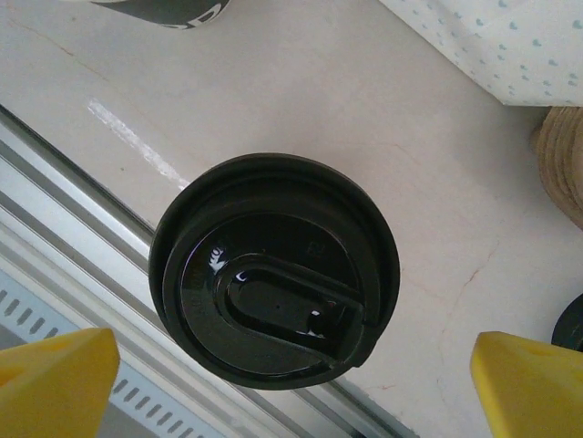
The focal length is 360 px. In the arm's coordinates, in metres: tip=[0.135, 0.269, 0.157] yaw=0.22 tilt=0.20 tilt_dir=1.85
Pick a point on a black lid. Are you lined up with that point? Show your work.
Black lid: pixel (274, 260)
Where the gripper would land: (295, 309)
Gap right in the image ≈ -0.006 m
Gap up in the image ≈ 0.017 m
Image right, in the arm's axes = (cos(yaw), sin(yaw)) = (cos(0.22), sin(0.22)) = (0.976, 0.218)
Image up, in the arm's axes = (-sin(yaw), cos(yaw)) = (-0.218, 0.976)
Move = gap right × image right + gap up × image up = -0.006 × (0.976, 0.218) + 0.017 × (-0.218, 0.976) = (-0.010, 0.015) m
New position = tip + move = (0.135, 0.269) + (-0.010, 0.015) = (0.125, 0.284) m
Distance to move = √((-0.010)² + 0.015²) = 0.018 m
Lined up (within 0.02 m)? 0.018 < 0.02, so yes
